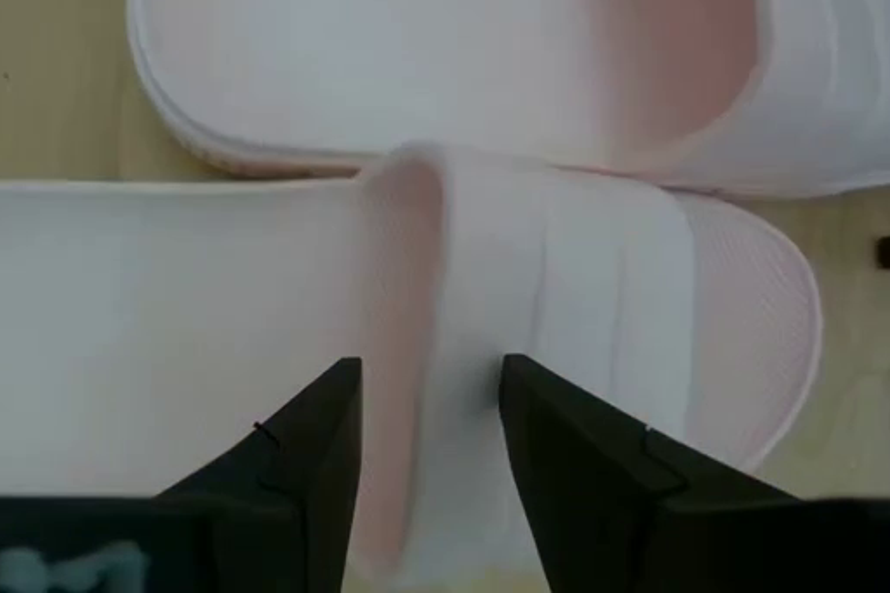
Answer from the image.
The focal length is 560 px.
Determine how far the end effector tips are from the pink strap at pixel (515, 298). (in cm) About 2.3 cm
